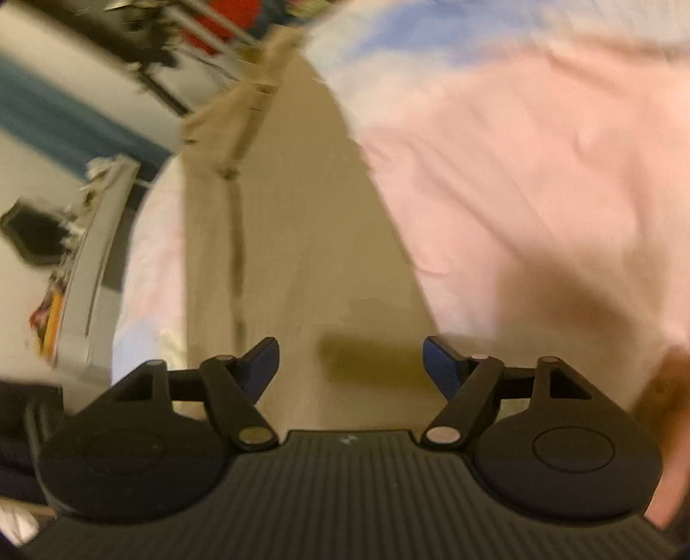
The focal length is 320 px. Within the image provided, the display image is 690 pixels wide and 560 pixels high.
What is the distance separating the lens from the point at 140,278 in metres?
0.510

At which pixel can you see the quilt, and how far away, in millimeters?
(538,172), 163 millimeters

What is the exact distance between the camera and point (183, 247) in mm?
413

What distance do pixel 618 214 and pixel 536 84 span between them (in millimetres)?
122

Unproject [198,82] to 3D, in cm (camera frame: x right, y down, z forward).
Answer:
(-81.7, -100.8, 136.4)

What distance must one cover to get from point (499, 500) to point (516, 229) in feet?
0.505

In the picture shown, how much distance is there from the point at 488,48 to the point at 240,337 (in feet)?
1.118

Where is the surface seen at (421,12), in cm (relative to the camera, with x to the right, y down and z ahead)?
(8.7, -31.5, 29.2)

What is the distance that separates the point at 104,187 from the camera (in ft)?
4.172

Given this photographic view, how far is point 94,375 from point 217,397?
141.6 centimetres

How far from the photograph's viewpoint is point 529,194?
6.43 inches

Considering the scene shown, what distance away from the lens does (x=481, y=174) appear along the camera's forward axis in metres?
0.190

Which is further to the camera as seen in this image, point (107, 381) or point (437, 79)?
point (107, 381)

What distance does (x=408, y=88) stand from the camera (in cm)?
26.2

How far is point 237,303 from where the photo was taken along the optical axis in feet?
0.940

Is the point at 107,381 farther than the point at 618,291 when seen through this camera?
Yes

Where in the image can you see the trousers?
(301, 241)

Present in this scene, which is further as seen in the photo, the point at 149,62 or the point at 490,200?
the point at 149,62

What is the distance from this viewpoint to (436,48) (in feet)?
0.840
